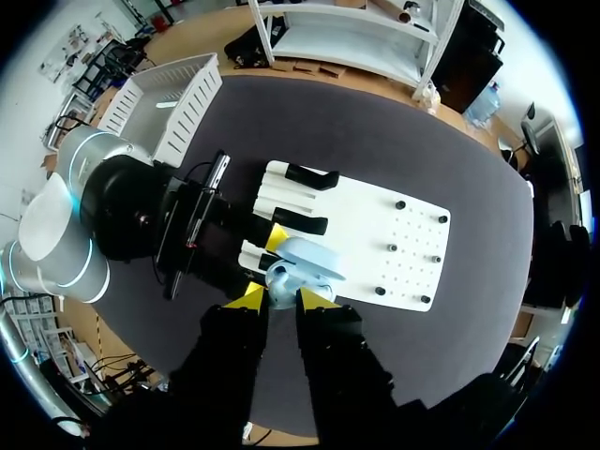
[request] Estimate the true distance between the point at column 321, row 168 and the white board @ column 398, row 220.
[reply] 13.5 cm
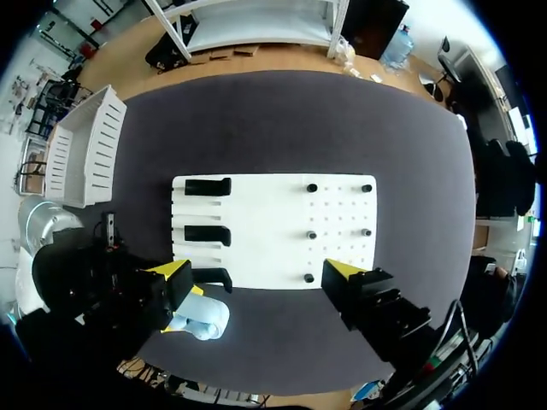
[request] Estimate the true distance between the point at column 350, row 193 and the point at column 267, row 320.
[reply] 22.4 cm
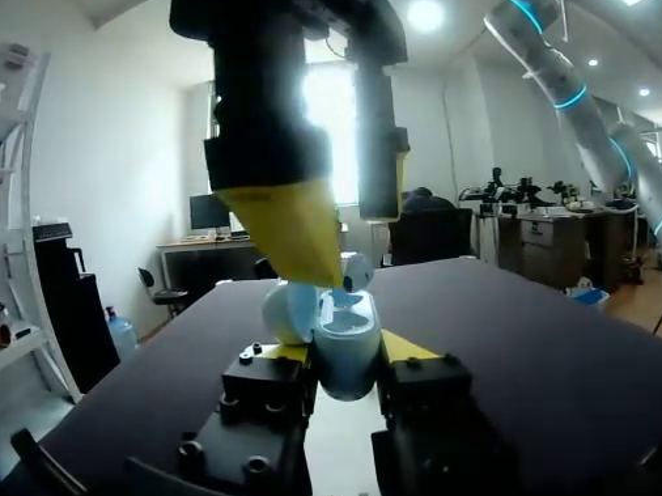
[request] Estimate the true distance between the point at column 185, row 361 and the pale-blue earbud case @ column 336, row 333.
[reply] 29.9 cm
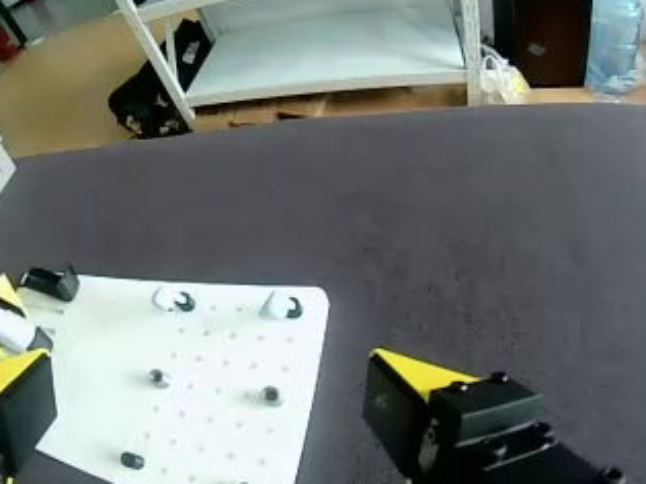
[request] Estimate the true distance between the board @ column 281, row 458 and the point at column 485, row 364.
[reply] 13.2 cm
